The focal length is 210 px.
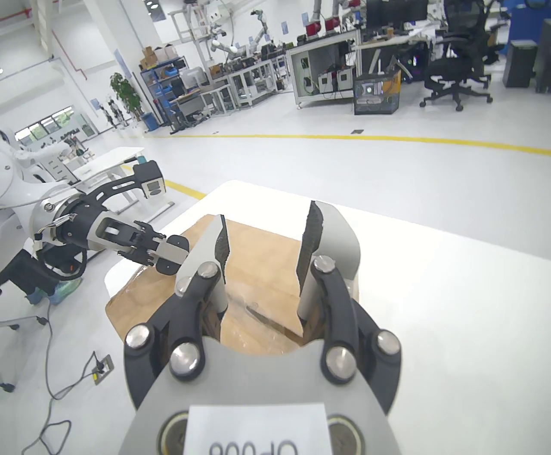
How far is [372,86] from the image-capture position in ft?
7.545

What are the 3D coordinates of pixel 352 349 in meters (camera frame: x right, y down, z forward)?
(0.026, 0.041, 0.063)

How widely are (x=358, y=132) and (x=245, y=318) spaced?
96.82 inches

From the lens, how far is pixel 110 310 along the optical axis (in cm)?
31.0

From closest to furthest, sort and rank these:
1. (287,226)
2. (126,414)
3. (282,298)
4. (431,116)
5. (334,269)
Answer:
(334,269), (282,298), (287,226), (126,414), (431,116)

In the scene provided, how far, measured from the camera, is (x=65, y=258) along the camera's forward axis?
1567 millimetres

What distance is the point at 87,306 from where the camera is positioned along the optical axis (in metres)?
1.401

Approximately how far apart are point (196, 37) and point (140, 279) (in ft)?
19.852

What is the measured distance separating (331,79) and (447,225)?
107.59 inches

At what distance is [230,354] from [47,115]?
7707 mm

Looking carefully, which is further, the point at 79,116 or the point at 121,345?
the point at 79,116

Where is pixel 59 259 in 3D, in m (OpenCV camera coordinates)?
(-1.650, 0.313, 1.547)

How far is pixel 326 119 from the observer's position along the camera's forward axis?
2694 mm

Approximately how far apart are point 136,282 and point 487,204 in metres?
1.694

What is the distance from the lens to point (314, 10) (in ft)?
8.874

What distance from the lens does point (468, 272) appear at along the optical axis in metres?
0.343

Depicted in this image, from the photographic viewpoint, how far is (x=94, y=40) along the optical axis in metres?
4.857

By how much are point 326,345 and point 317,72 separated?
3.815m

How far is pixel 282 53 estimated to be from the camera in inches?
181.75

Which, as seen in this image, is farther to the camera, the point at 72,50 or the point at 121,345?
the point at 72,50

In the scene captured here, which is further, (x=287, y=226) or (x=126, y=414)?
(x=126, y=414)

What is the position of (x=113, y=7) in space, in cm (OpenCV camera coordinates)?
(-327.1, -448.0, 388.8)

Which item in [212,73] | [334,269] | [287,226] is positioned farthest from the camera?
[212,73]
